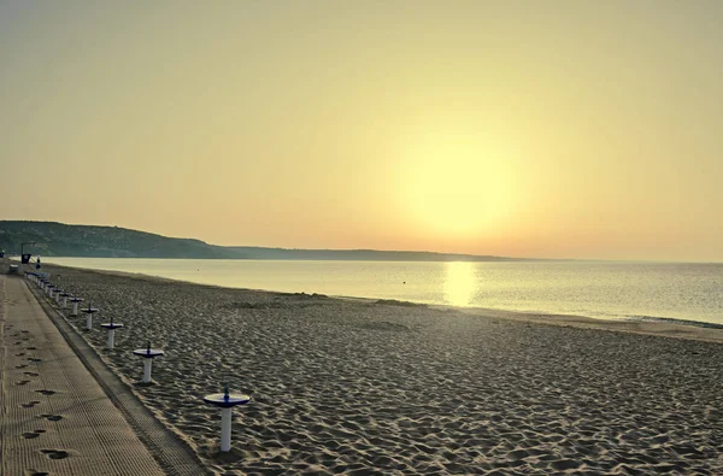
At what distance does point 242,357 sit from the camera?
1552 centimetres

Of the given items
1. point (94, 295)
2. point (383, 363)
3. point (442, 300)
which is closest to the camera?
point (383, 363)

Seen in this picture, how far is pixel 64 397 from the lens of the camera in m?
9.55

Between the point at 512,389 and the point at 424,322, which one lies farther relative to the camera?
the point at 424,322

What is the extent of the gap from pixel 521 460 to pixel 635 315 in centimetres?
4768

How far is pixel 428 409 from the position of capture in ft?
34.7

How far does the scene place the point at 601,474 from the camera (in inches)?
294

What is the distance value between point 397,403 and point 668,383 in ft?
24.8

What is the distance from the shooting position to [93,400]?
31.3ft

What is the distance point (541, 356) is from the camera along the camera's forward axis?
18297 mm

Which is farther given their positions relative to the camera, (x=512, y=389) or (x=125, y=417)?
(x=512, y=389)

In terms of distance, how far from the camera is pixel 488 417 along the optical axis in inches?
398

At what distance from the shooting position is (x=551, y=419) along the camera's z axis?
33.2 ft

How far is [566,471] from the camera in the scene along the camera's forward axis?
296 inches

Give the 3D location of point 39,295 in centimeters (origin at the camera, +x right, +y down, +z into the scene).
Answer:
(-1678, 301, 3173)

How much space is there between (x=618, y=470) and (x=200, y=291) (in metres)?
45.5

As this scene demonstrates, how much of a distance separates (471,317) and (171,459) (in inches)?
1113

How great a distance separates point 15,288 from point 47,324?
65.8 ft

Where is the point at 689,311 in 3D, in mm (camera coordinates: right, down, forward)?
(30223, 6765, 56125)

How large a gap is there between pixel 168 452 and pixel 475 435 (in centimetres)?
436

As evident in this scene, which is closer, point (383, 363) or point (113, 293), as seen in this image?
point (383, 363)

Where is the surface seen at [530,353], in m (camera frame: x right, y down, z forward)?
(5.19, 3.55, 18.70)

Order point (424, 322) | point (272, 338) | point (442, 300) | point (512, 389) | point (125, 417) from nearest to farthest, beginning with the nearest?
point (125, 417)
point (512, 389)
point (272, 338)
point (424, 322)
point (442, 300)
